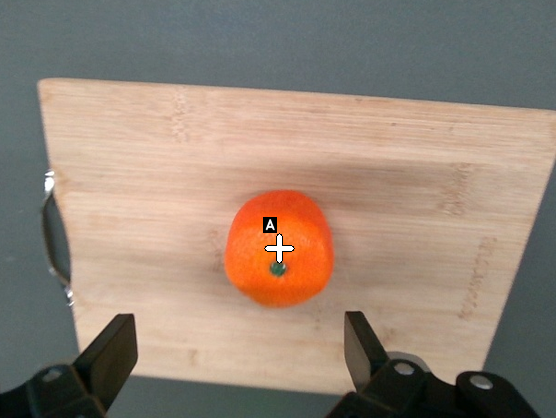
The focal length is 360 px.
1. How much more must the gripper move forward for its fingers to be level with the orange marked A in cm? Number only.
3.6
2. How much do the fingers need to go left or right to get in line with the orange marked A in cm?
1.9 right
